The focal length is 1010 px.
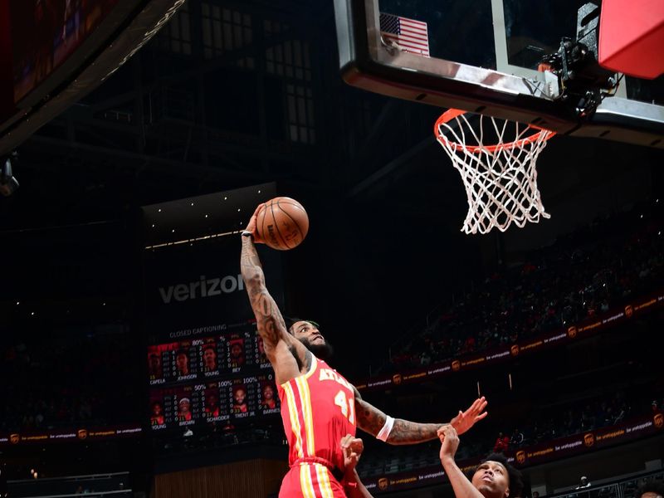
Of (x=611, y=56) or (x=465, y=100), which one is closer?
(x=611, y=56)

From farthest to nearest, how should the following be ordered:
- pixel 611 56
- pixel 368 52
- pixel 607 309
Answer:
pixel 607 309 > pixel 368 52 > pixel 611 56

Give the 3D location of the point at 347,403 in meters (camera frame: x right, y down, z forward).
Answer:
(0.08, 0.77, 5.02)

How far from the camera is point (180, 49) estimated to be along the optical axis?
19406 millimetres

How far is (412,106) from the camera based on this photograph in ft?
65.1

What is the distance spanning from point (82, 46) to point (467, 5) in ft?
8.64

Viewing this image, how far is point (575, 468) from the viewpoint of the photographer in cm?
1894

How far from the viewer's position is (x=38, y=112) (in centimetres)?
480

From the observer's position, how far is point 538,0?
6113 millimetres

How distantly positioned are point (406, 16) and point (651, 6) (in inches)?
74.8

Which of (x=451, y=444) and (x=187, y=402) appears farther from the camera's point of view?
(x=187, y=402)

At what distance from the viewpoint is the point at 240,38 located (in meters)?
20.0

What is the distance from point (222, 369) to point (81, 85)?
14.4m

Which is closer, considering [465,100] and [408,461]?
[465,100]

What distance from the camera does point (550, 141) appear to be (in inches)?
825

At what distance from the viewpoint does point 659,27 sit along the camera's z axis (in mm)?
3549

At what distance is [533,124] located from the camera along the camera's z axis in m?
5.41

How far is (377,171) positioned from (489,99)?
15.4 meters

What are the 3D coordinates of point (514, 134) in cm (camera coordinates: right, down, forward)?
(184, -116, 1023)

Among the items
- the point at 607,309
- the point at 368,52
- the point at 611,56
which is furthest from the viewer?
the point at 607,309

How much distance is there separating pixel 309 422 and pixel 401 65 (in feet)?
5.86

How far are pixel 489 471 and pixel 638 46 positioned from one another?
1.79 metres

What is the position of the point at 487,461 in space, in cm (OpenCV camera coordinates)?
(67, 91, 435)
